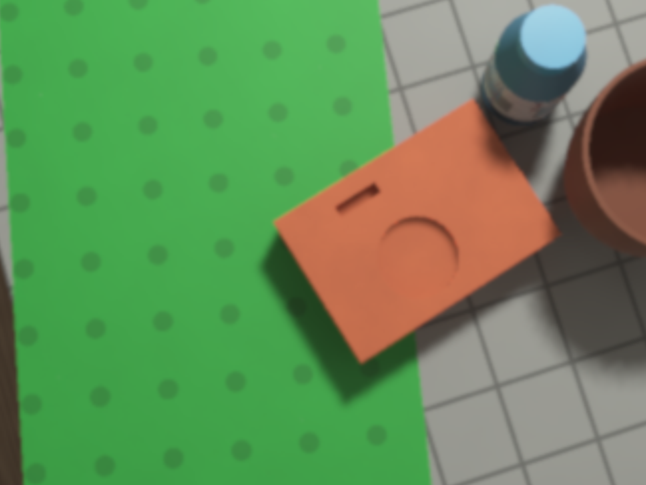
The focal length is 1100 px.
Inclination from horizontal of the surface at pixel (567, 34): 0 degrees
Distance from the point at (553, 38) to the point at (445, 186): 0.099 meters
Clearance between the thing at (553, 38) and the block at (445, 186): 0.011 meters
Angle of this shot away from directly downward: 6 degrees
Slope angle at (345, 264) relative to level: 0 degrees
